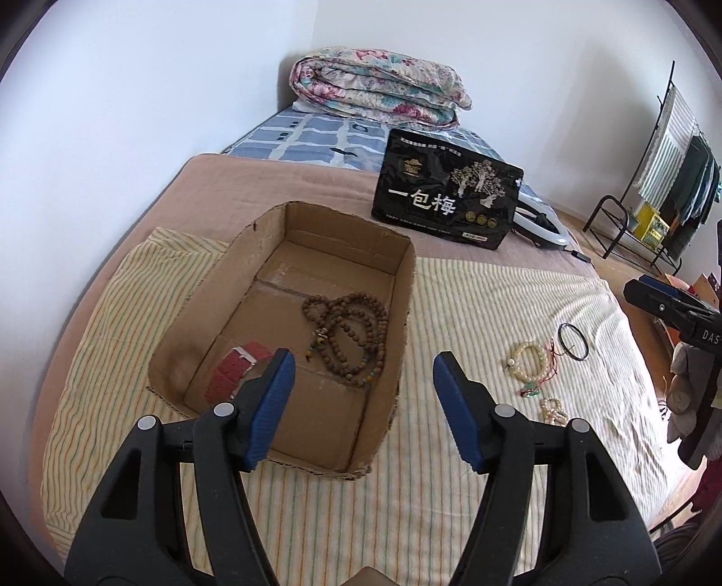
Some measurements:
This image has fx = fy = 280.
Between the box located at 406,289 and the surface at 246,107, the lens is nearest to the box located at 406,289.
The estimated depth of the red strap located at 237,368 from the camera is 17.0 centimeters.
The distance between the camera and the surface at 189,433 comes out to 6.4 centimeters.
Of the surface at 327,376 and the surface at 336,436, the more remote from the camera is the surface at 327,376.
